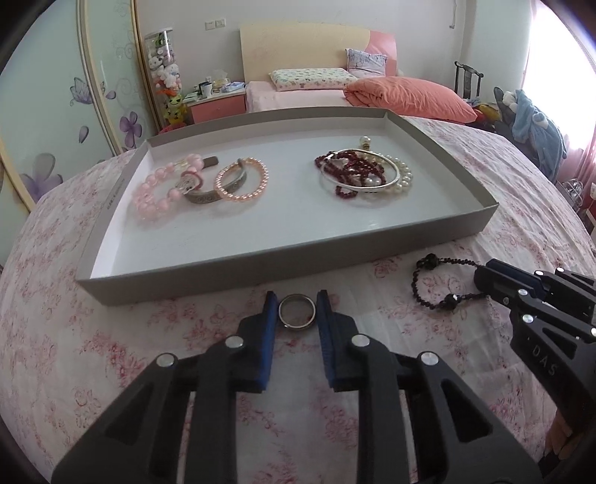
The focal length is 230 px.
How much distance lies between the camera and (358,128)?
26.6 centimetres

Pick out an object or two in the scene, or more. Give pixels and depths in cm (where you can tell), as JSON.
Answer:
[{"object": "silver ring", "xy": [298, 325]}, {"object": "grey tray", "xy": [260, 260], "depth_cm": 11.3}, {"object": "bracelet", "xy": [428, 260]}]

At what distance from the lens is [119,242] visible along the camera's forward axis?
154 millimetres

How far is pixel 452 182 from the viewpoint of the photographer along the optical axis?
0.601ft

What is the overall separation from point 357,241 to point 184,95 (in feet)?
7.095

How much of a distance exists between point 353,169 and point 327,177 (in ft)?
0.081

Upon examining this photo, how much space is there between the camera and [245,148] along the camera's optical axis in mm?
238

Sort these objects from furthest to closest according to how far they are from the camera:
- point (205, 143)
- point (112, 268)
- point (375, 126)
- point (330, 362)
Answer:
point (375, 126)
point (205, 143)
point (112, 268)
point (330, 362)

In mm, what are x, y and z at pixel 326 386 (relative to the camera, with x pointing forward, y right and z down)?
(98, 15, 72)

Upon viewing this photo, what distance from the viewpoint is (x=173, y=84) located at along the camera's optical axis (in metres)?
1.315

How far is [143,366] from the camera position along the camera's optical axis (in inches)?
3.87

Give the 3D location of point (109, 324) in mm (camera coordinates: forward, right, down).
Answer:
(112, -131, 57)

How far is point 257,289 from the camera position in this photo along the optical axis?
0.436ft

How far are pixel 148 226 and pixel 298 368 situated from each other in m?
0.163

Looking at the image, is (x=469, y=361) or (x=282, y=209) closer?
(x=469, y=361)

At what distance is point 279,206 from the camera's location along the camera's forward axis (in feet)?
0.582

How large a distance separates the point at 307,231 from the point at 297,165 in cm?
8.5

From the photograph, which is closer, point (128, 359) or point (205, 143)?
point (128, 359)
